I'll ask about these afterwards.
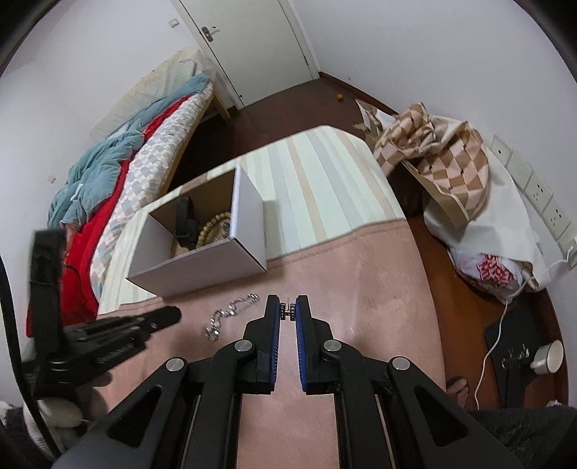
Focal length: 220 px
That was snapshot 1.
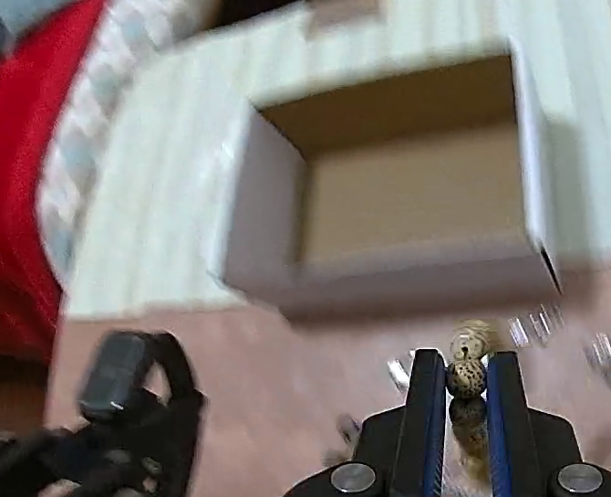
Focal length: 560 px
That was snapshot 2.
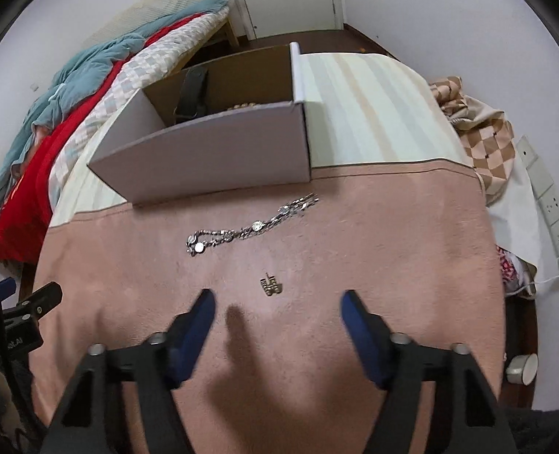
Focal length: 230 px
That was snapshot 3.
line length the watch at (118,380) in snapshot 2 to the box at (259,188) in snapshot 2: 0.19m
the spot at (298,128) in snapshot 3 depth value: 0.12m
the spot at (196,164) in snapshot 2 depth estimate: 0.47m
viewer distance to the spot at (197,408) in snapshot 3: 0.11m
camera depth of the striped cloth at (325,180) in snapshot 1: 0.29m
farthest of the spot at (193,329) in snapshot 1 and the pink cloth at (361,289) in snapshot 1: The spot at (193,329) in snapshot 1
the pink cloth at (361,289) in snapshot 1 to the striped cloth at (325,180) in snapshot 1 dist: 0.16m
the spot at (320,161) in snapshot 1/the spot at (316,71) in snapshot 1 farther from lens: The spot at (316,71) in snapshot 1
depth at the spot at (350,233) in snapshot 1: 0.24m
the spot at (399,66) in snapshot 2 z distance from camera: 0.31m
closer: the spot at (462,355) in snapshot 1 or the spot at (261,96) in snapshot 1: The spot at (462,355) in snapshot 1
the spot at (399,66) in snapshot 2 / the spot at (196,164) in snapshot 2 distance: 0.22m
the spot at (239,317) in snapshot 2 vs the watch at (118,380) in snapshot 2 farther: The spot at (239,317) in snapshot 2
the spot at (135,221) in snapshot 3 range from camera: 0.18m
